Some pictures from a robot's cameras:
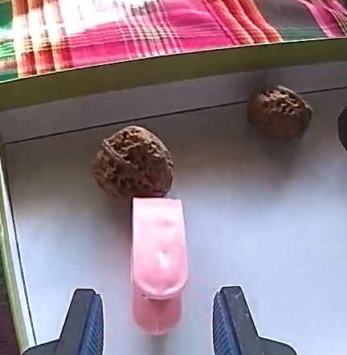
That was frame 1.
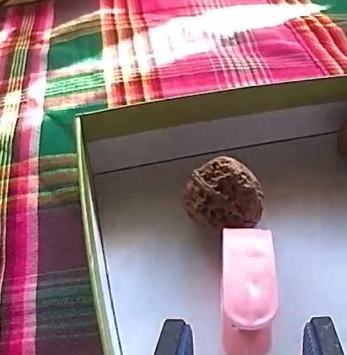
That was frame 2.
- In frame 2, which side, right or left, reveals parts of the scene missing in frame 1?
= left
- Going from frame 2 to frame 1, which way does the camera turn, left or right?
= right
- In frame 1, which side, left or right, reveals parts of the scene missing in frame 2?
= right
